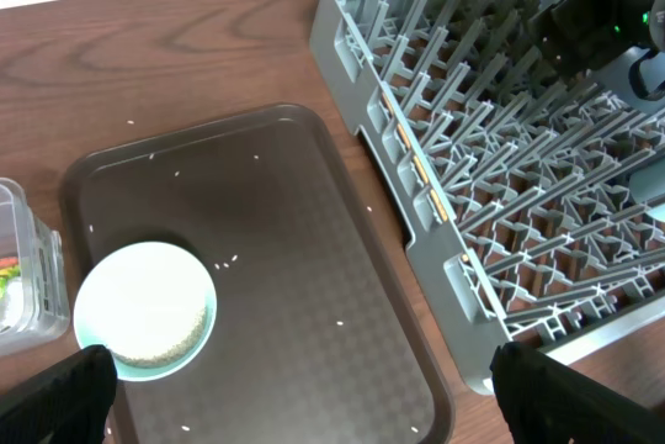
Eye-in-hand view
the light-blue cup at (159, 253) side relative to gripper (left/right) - Left
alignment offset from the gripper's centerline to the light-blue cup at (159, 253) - Left: 14 centimeters and down: 12 centimeters
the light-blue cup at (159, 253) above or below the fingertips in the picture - Above
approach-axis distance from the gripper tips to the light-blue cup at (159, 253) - 25 centimeters
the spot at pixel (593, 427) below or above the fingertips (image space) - Below
